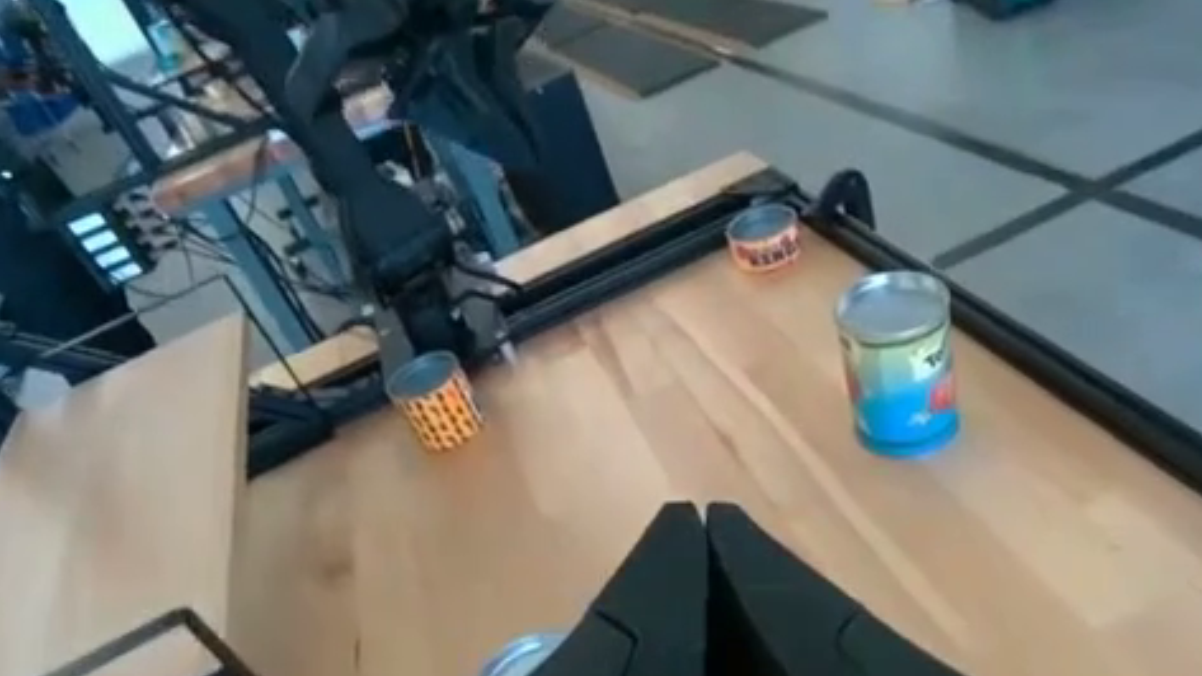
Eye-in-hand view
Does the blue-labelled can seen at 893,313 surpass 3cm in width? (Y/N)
Y
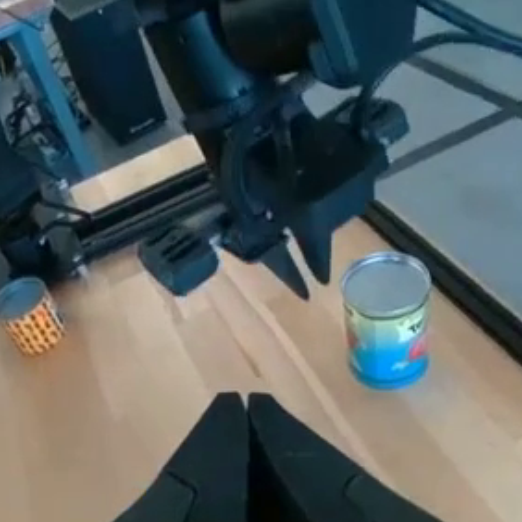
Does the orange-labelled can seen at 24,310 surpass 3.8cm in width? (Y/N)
Y
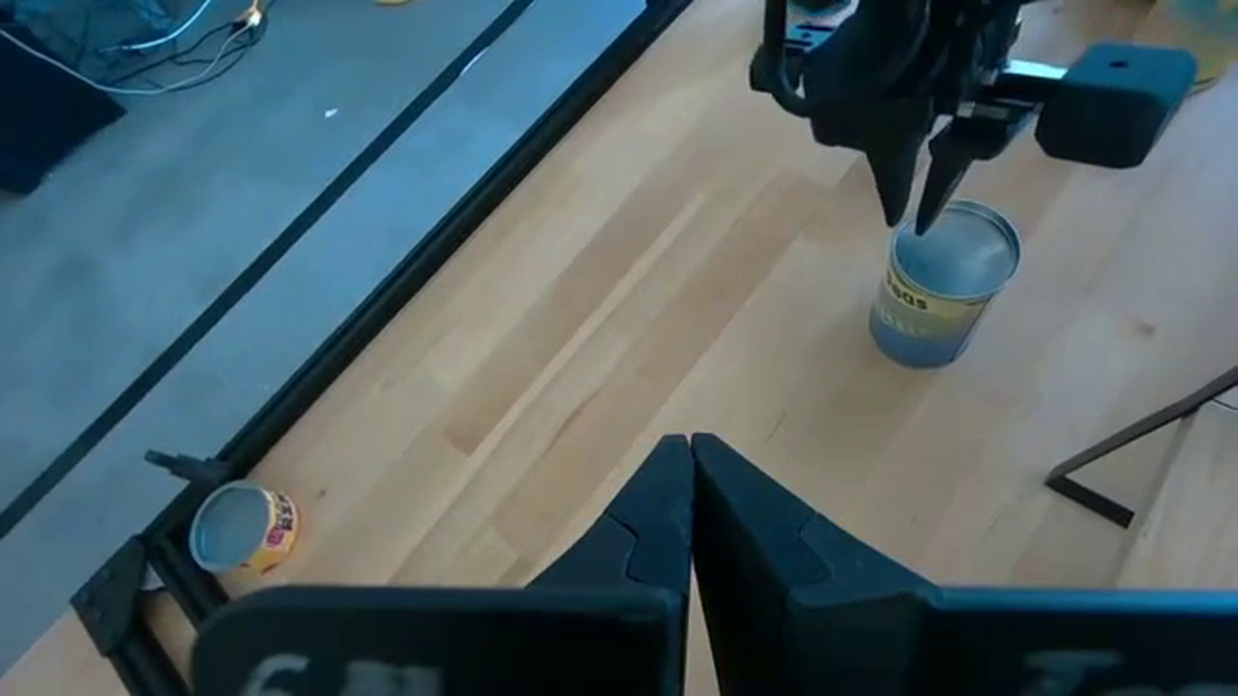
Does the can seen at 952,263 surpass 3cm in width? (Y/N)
Y
